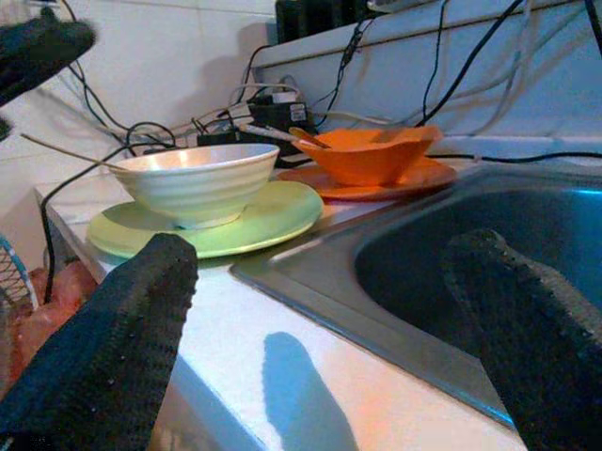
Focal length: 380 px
- Along the viewing direction, how far away is the spot at <17, 358>?
- 42.8 cm
- Along the viewing direction, how far away is the spot at <218, 104>?
- 90.9 cm
- Along the viewing direction, how far away is the spot at <410, 39>?
- 59.8 cm
